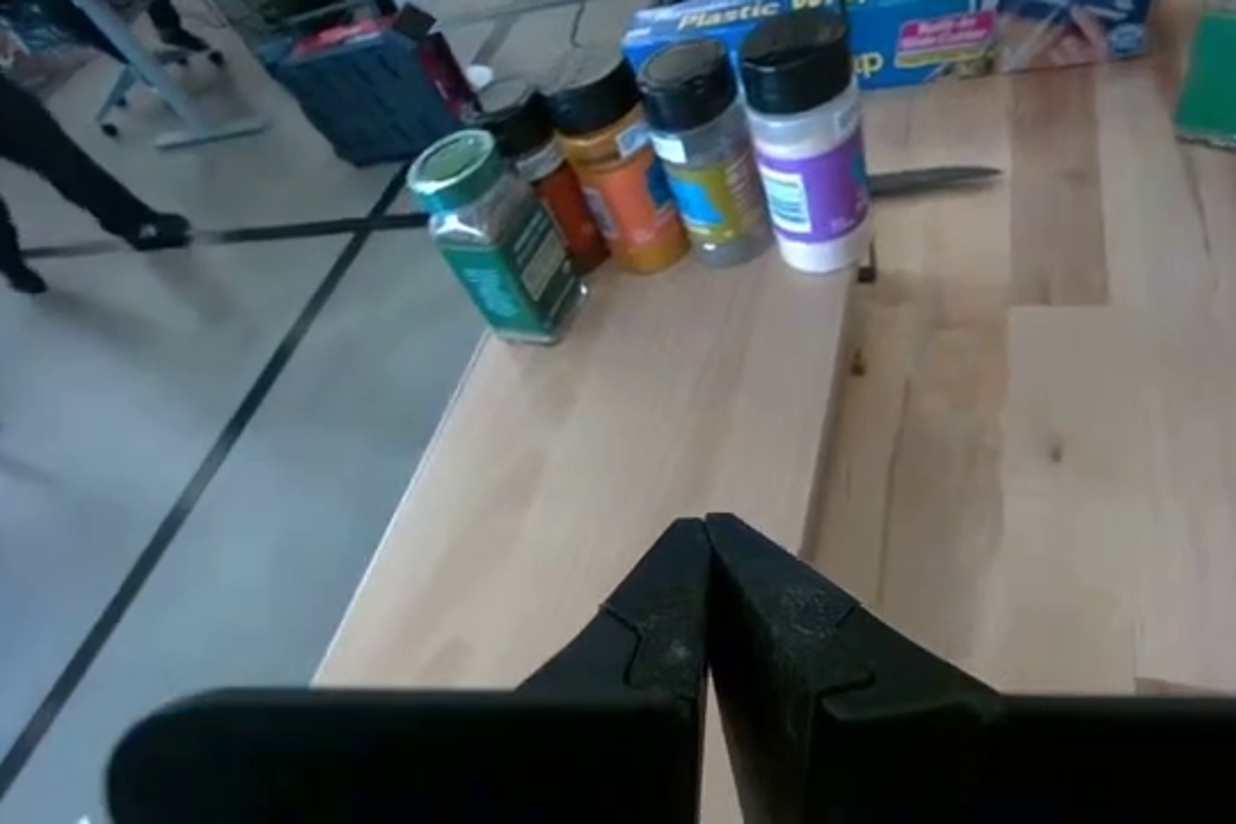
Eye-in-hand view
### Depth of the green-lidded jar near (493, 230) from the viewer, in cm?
34.3

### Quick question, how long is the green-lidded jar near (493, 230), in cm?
10.6

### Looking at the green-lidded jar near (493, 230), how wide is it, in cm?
5.6

